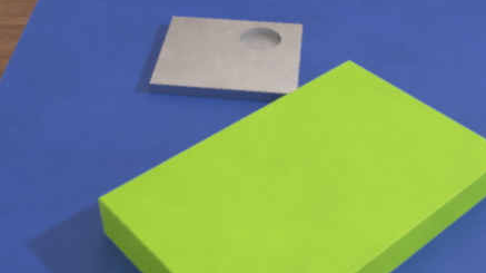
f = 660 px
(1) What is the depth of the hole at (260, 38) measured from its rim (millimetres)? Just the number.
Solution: 6
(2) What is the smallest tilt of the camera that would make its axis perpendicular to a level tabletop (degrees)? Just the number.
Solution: 49
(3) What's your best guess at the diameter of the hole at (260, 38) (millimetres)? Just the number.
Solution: 35
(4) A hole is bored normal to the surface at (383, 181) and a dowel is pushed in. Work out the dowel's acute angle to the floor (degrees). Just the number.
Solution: 90
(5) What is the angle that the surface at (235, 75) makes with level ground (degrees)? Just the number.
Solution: 0
